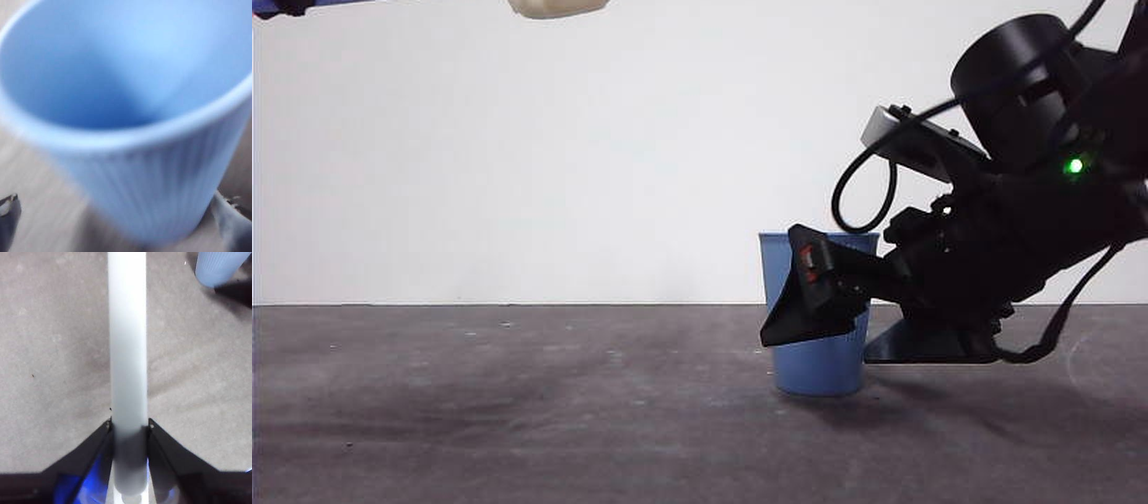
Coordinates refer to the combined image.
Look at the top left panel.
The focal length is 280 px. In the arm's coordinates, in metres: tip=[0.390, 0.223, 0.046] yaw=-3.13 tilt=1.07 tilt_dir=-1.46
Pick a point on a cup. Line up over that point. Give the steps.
Cup: pixel (150, 142)
Where the gripper would land: (126, 224)
Error right in the image ≈ 0.019 m
Error up in the image ≈ -0.028 m, after correcting for the viewing angle (in raw pixels, the point is above the landing spot)
Image right, in the arm's axes = (cos(yaw), sin(yaw)) = (cos(-3.13), sin(-3.13)) = (-1.000, -0.012)
Image up, in the arm's axes = (-sin(yaw), cos(yaw)) = (0.012, -1.000)
Move = error right × image right + error up × image up = 0.019 × (-1.000, -0.012) + (-0.028) × (0.012, -1.000) = (-0.019, 0.028) m
Goal = tip + move = (0.390, 0.223) + (-0.019, 0.028) = (0.371, 0.251) m
Length of the move = √((-0.019)² + 0.028²) = 0.034 m
Lined up already (within 0.02 m)? 0.034 ≥ 0.02, so no
